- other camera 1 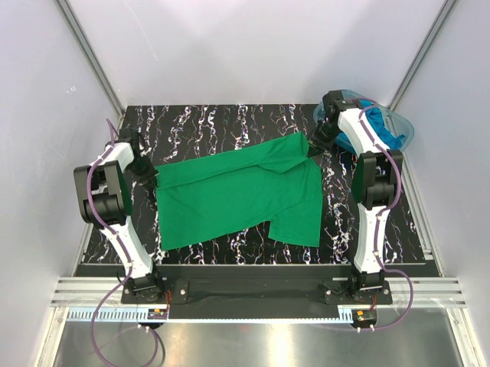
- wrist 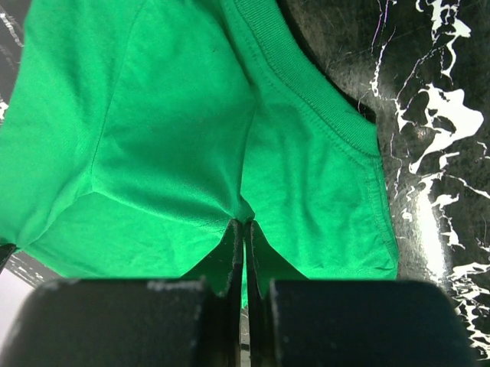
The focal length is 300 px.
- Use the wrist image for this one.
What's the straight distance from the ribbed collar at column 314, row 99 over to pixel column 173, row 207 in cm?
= 11.9
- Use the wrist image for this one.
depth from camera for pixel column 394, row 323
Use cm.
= 3.1
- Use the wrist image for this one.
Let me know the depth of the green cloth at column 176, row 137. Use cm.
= 21.1
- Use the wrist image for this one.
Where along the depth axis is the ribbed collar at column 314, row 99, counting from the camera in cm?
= 17.4
